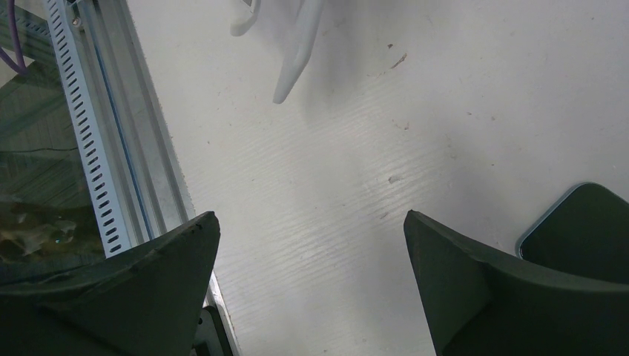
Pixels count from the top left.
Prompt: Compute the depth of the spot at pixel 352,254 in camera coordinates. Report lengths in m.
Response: approximately 0.270 m

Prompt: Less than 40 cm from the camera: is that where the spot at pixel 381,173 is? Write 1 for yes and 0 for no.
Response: 1

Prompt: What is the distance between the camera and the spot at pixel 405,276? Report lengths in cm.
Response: approximately 25.6 cm

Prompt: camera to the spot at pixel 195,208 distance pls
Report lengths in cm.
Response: approximately 32.3 cm

